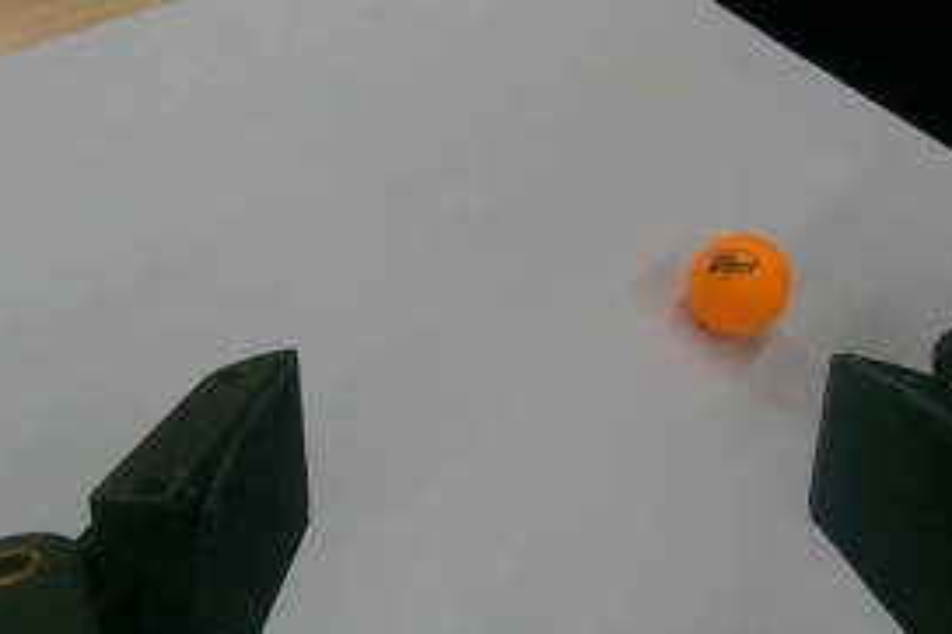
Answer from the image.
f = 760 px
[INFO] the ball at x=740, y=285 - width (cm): 4.0
